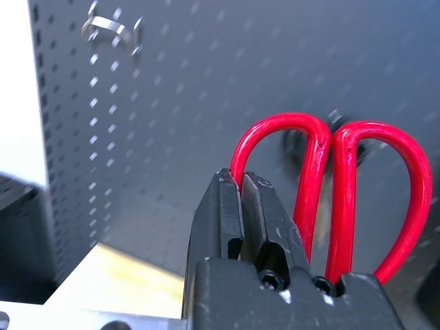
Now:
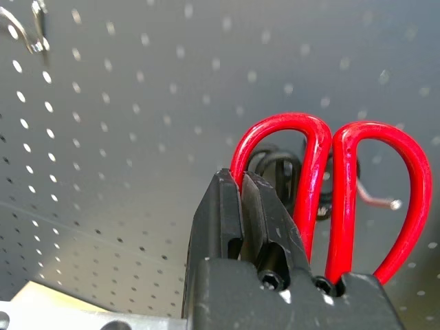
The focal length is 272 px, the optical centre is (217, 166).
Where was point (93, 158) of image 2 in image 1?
[164, 134]
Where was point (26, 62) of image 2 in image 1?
[123, 63]
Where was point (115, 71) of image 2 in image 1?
[189, 67]
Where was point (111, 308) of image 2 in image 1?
[164, 266]
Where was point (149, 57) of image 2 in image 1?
[215, 56]
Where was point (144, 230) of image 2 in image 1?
[198, 193]
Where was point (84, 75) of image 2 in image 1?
[165, 70]
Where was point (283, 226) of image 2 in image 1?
on the gripper
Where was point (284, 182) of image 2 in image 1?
hidden
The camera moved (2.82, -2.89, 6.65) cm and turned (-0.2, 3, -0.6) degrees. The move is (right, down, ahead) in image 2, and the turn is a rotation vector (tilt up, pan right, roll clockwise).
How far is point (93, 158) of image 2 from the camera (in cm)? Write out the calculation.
In image 1: (164, 134)
Lens distortion: small
With the camera's turn undone = (164, 134) rotated by (0.2, -3, 0.6) degrees = (149, 132)
Disparity in x = 149 − 93 = 56 px
Pixels from centre = 149 − 217 = -68 px
Depth = (focal length × move right − pixels from centre × move ahead) ÷ disparity = (272 × 2.82 − (-68) × 6.65) ÷ 56 = (767.04 − (-452.2)) ÷ 56 = 1219.24 ÷ 56 = 21.8 cm
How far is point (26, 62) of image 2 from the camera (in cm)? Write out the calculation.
In image 1: (123, 63)
Lens distortion: small
With the camera's turn undone = (123, 63) rotated by (0.2, -3, 0.6) degrees = (108, 59)
Disparity in x = 108 − 26 = 82 px
Pixels from centre = 108 − 217 = -109 px
Depth = (focal length × move right − pixels from centre × move ahead) ÷ disparity = (272 × 2.82 − (-109) × 6.65) ÷ 82 = (767.04 − (-724.85)) ÷ 82 = 1491.89 ÷ 82 = 18.2 cm
